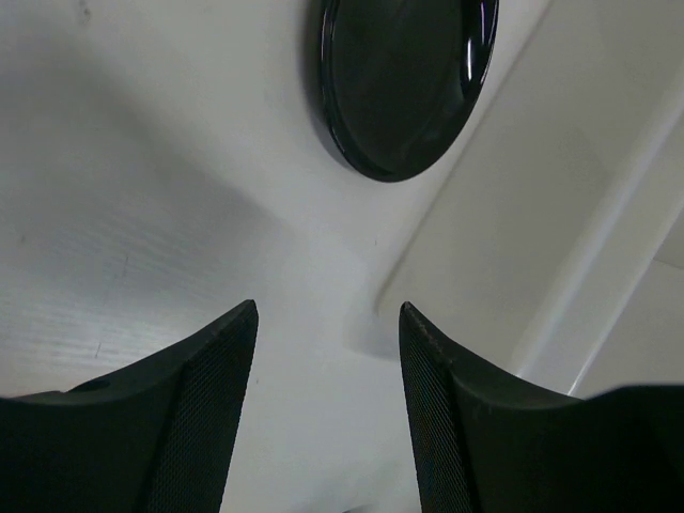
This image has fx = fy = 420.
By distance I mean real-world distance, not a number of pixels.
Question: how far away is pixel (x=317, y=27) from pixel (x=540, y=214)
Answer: 7.0 inches

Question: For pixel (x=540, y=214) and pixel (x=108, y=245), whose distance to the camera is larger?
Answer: pixel (x=540, y=214)

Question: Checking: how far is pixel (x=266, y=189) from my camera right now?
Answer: 8.5 inches

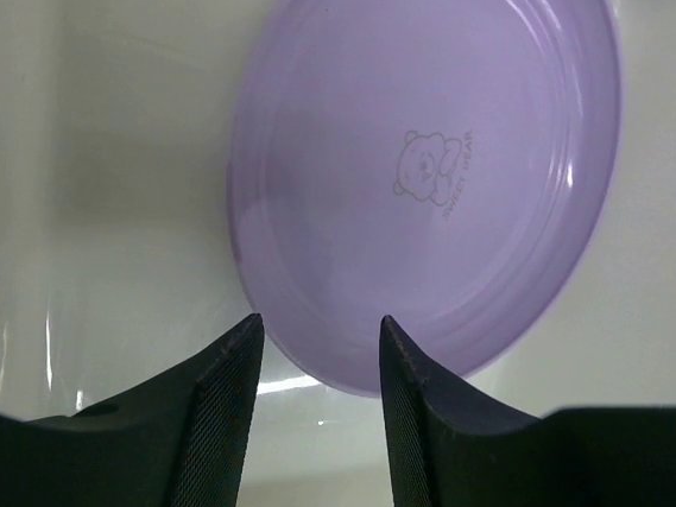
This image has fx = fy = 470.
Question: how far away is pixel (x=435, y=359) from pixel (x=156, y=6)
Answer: 7.9 inches

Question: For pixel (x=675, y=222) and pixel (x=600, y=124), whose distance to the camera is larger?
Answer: pixel (x=675, y=222)

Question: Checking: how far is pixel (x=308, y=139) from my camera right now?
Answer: 7.1 inches

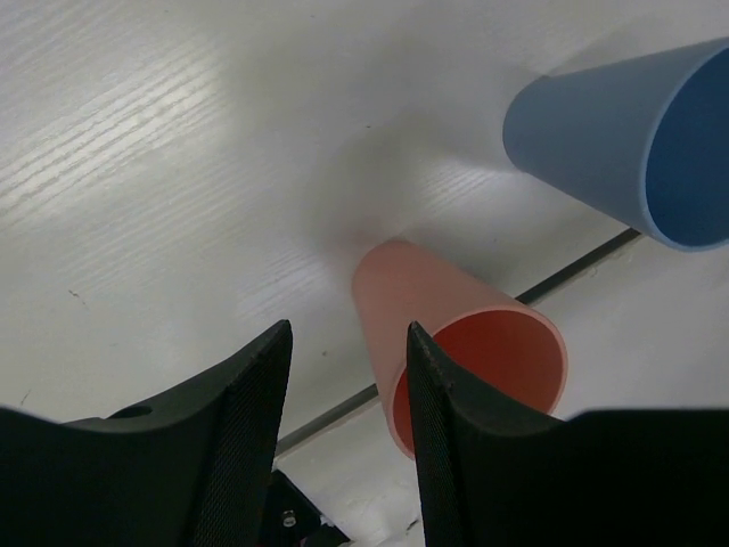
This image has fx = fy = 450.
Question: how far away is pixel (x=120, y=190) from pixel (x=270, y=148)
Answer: 3.4 inches

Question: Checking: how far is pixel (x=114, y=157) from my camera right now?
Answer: 9.4 inches

